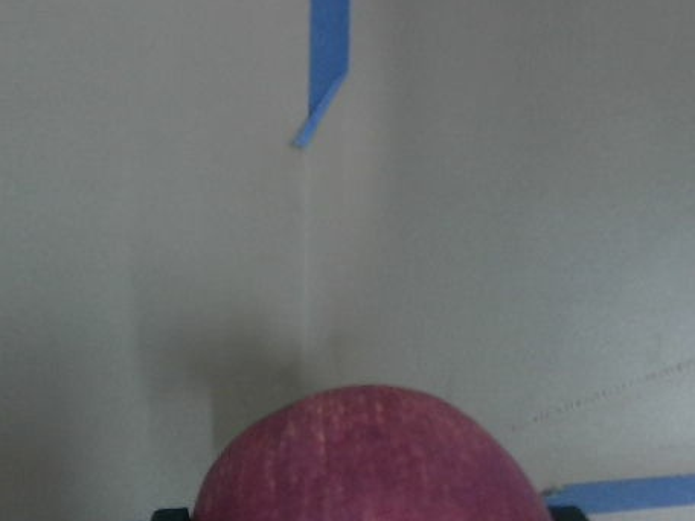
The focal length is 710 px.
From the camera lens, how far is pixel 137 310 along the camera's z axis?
0.17 metres

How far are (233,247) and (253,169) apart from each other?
0.064 feet

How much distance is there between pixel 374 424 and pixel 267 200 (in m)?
0.07

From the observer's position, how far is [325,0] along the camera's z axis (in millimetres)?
171

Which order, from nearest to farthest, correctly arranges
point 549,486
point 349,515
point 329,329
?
1. point 349,515
2. point 329,329
3. point 549,486

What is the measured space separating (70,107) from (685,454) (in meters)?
0.19

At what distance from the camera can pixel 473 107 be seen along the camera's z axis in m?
0.18

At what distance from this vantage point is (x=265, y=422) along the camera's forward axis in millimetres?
147

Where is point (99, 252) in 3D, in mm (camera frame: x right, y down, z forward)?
(-59, -2, 165)

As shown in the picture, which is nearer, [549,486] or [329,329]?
[329,329]

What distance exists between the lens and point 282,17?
0.555 ft

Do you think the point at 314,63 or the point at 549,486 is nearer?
the point at 314,63

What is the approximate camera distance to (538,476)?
0.20 m

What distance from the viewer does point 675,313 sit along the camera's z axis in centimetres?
20.5

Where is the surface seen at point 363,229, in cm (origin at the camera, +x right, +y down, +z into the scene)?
(0.4, -0.8, 18.0)

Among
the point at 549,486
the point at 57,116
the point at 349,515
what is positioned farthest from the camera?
the point at 549,486

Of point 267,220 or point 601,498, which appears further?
point 601,498

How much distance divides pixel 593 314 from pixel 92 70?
0.473 ft

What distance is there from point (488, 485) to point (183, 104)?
10.7 cm

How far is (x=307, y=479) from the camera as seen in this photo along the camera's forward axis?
4.88 inches

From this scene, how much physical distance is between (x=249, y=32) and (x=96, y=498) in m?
0.12

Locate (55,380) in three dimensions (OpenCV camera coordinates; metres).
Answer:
(-0.070, 0.029, 0.166)

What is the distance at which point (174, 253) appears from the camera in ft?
0.56
